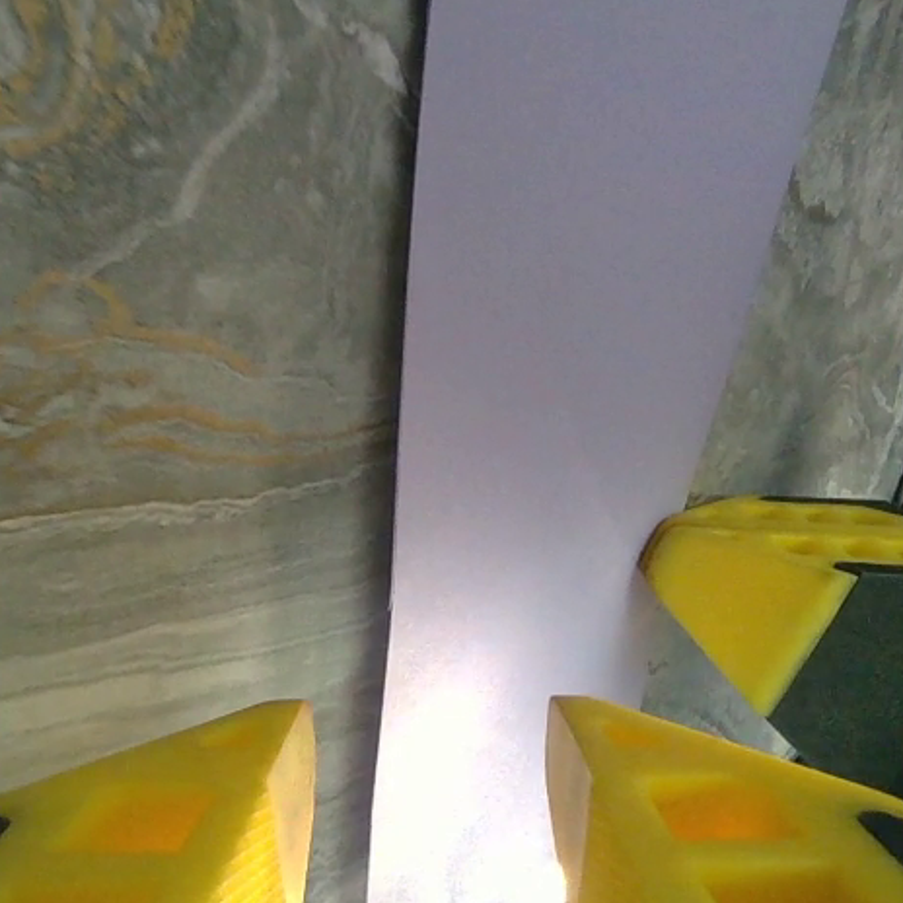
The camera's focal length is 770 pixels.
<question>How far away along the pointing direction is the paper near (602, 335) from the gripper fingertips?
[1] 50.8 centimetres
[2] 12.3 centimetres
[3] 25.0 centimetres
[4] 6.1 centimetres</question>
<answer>[4]</answer>
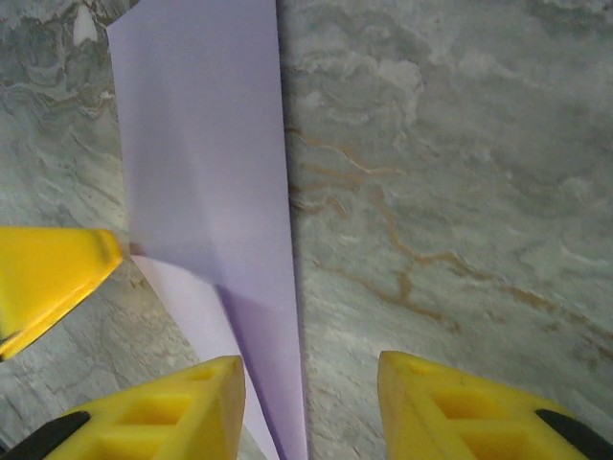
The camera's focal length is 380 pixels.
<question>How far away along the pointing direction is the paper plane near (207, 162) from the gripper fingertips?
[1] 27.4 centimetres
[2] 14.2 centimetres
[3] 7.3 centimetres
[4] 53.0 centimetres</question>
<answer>[3]</answer>
